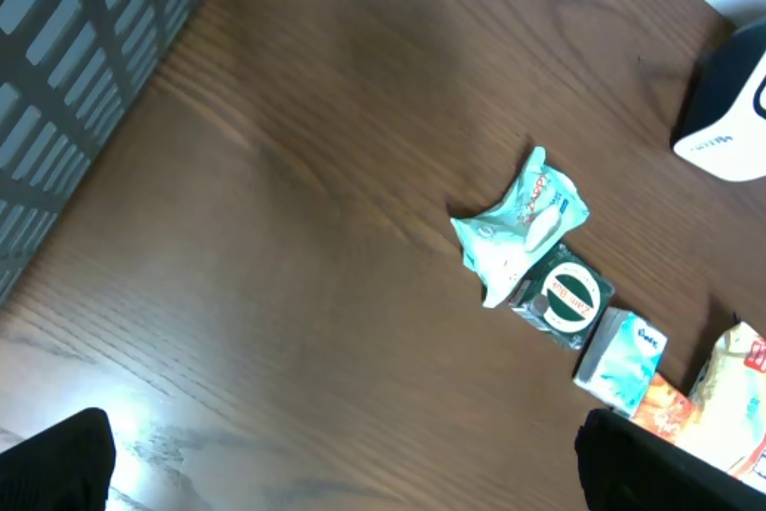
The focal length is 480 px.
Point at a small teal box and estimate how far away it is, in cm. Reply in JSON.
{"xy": [623, 360], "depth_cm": 38.8}
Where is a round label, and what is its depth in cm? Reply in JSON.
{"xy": [568, 298], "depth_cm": 38.4}
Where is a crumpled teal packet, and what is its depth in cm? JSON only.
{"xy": [519, 227], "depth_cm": 36.8}
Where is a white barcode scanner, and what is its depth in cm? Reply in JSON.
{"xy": [751, 104], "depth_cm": 37.8}
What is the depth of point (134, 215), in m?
0.331
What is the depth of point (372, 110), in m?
0.371
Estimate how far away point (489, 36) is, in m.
0.396
